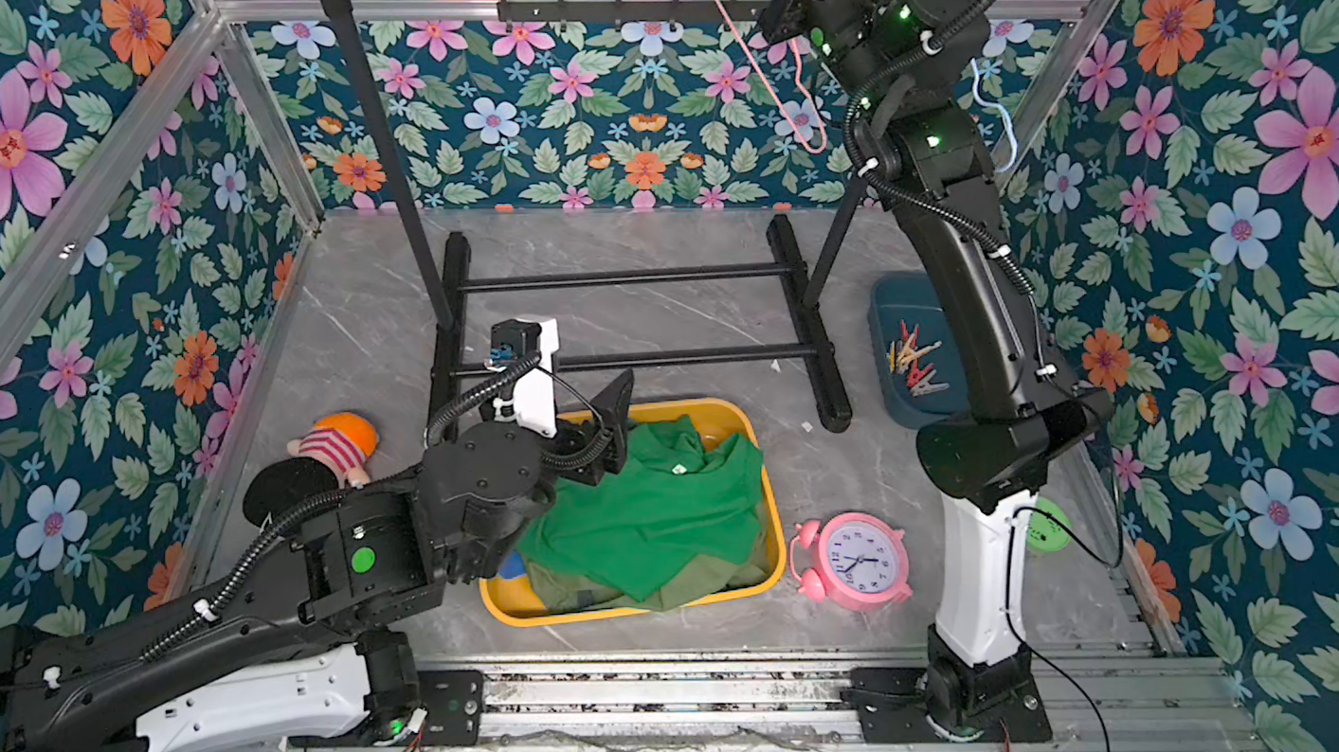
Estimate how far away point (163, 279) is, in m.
0.883
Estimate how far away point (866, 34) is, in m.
0.563
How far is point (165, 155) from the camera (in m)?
0.880
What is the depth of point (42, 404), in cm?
70.0
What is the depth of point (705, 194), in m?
1.242
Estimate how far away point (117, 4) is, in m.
0.795
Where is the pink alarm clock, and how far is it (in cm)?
(837, 561), 83.1 cm
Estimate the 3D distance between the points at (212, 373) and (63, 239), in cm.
36.3
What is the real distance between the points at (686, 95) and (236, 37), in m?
0.659
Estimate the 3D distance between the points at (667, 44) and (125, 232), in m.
0.744
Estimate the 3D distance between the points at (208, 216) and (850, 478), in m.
0.954
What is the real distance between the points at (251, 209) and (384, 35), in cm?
35.2
